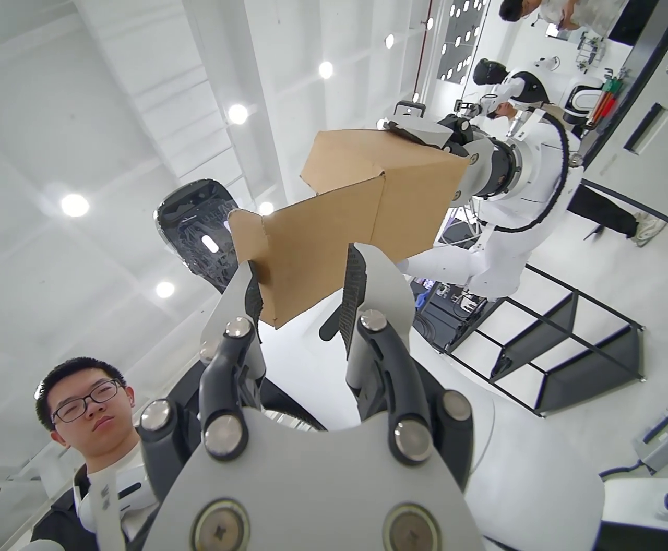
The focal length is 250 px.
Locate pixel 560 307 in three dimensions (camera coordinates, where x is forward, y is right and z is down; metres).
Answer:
(1.415, 1.377, 0.218)

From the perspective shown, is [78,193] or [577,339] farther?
[78,193]

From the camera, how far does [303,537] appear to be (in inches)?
1.73

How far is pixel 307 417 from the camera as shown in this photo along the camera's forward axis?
14.77 inches

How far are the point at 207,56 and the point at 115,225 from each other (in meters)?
2.531

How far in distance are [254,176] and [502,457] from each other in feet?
16.113

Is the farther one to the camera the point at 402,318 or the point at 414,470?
the point at 402,318

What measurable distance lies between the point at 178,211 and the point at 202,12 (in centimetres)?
409.2

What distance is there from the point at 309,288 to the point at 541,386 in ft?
7.346

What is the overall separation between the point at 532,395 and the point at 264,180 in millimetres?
4744

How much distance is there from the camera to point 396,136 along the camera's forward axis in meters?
0.207

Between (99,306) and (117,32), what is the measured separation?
3372 mm

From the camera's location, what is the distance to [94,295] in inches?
133.46

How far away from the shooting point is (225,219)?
0.483m

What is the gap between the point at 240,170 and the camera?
4.283 m

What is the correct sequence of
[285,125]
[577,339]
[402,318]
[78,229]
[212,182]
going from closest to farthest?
[402,318] → [212,182] → [577,339] → [78,229] → [285,125]

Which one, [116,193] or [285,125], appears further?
[285,125]

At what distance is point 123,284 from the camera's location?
11.796ft

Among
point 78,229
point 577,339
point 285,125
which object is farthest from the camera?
point 285,125

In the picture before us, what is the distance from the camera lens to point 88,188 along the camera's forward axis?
279.0 centimetres

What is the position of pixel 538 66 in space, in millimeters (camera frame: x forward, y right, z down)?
(1698, 1577, -1528)

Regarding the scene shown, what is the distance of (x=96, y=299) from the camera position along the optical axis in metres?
3.423

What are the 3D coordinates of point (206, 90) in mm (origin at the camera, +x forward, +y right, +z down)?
(3307, -1645, -2456)
